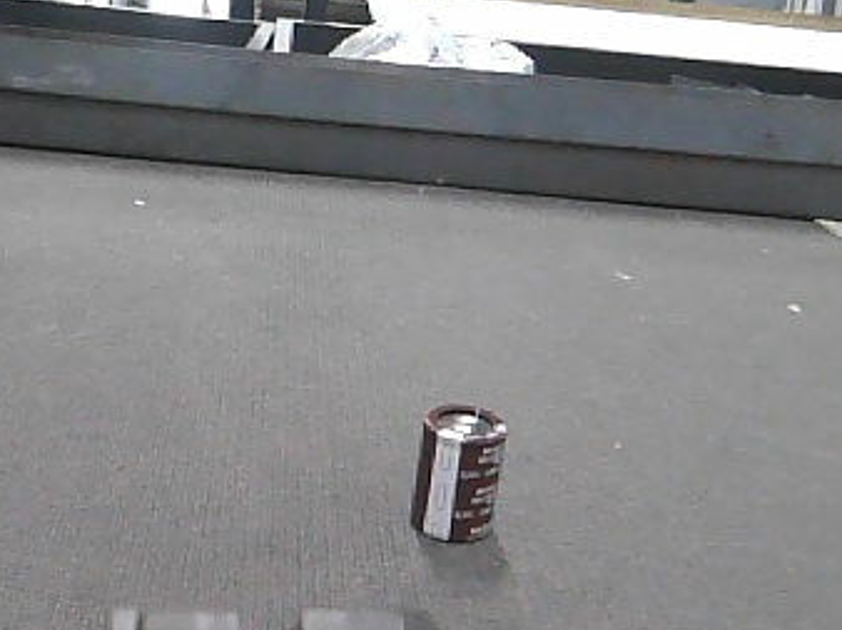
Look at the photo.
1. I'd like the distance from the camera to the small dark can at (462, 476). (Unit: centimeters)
43.2 centimeters
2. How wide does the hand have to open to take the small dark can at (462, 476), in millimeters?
29 millimeters
